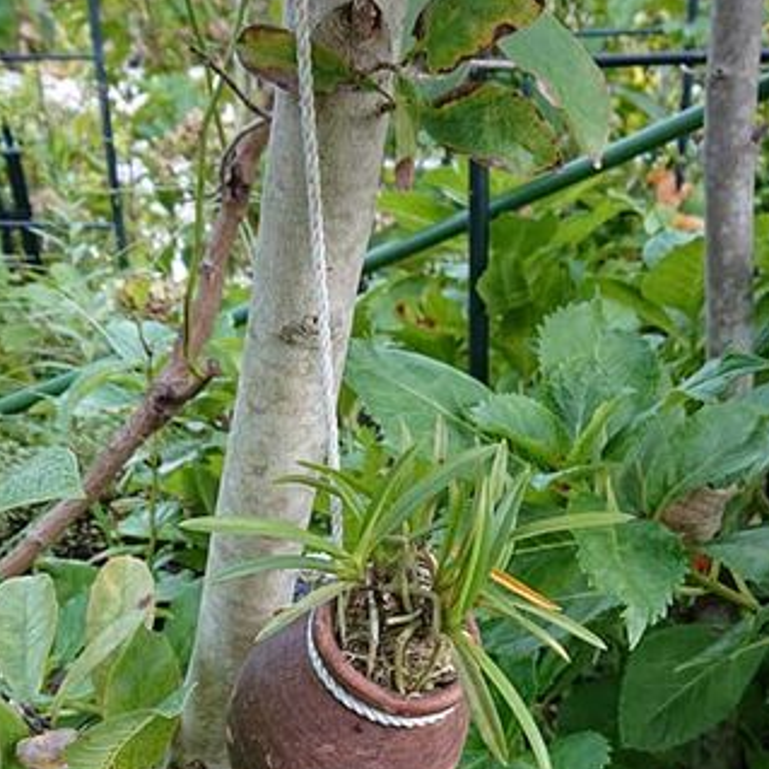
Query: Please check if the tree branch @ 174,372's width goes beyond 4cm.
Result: No.
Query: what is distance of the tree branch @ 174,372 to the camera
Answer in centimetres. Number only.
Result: 117.7
